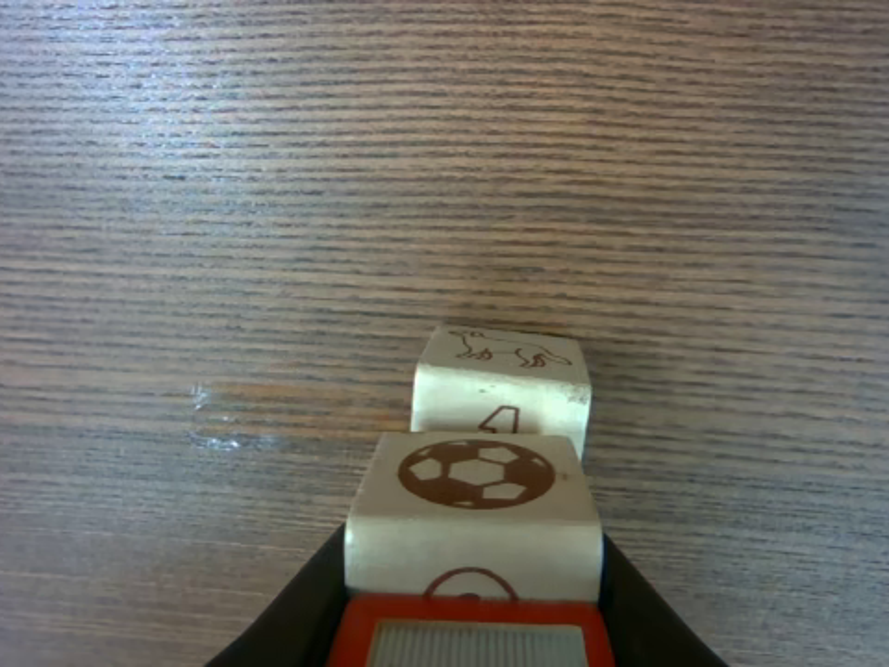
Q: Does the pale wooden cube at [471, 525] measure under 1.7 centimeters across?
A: No.
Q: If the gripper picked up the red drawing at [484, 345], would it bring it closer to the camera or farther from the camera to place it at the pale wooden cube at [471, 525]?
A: Closer.
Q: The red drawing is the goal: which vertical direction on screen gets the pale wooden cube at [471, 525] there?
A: Up.
